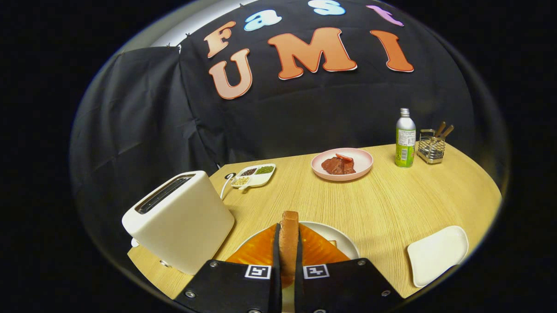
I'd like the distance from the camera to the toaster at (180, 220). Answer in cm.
It's roughly 17.7 centimetres from the lens.
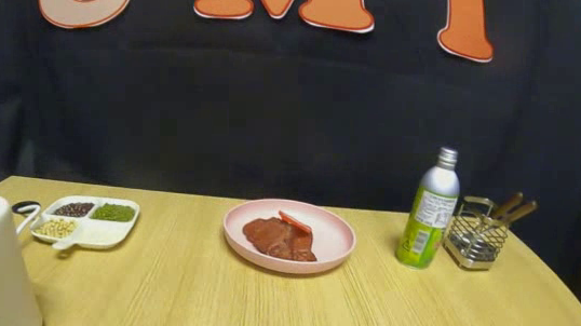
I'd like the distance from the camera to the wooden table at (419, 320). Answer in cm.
It's roughly 38.4 centimetres from the lens.
